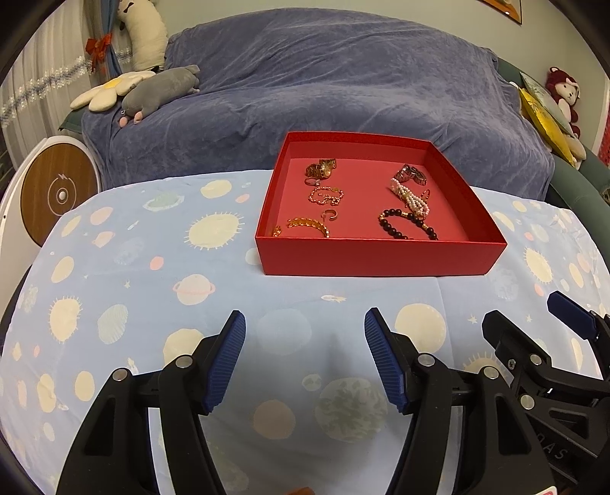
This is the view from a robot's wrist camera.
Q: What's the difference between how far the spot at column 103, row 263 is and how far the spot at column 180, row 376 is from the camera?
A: 16.5 centimeters
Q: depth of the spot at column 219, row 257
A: 23.2 centimeters
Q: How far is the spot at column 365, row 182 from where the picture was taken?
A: 31.8 centimeters
